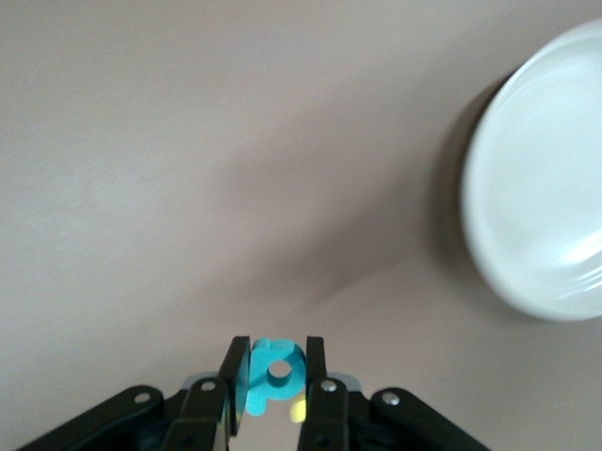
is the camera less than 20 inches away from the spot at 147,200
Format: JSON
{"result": true}

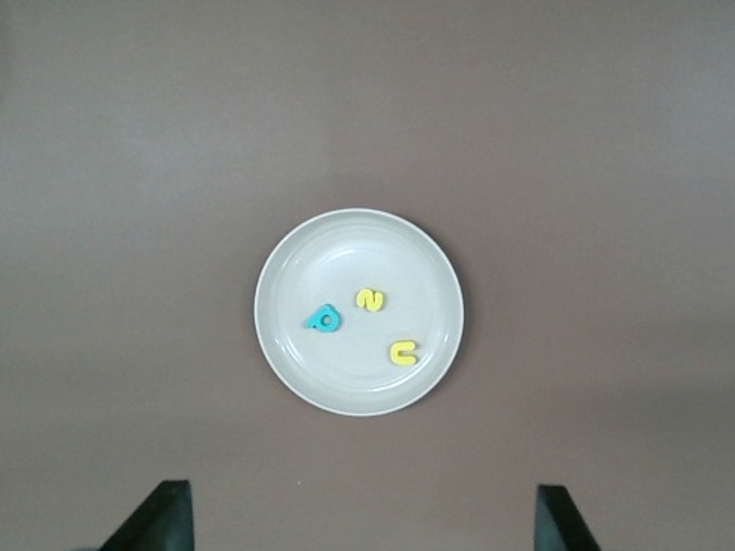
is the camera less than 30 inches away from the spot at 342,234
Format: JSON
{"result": true}

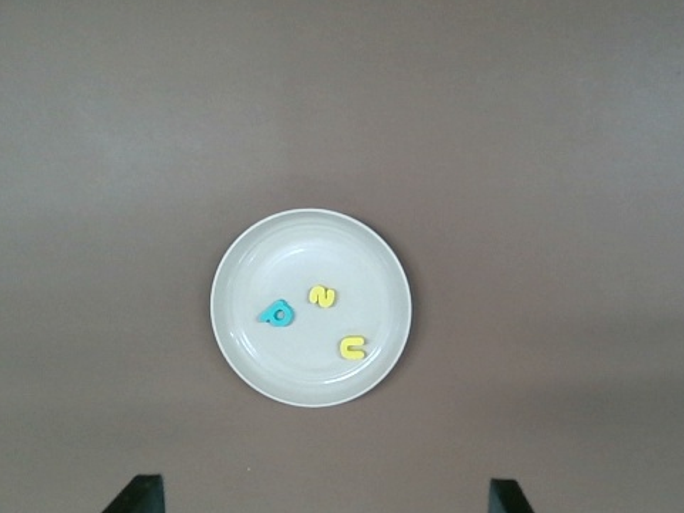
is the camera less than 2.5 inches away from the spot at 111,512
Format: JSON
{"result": false}

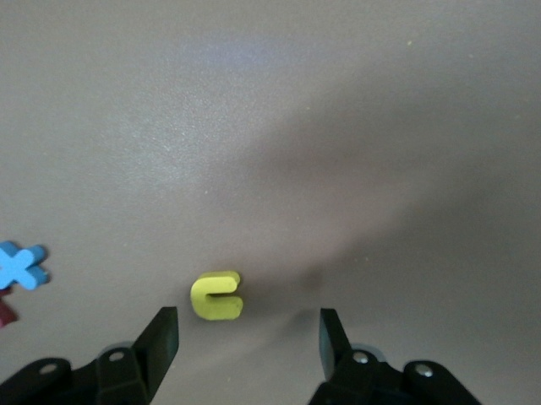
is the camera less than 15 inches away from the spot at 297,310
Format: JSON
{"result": true}

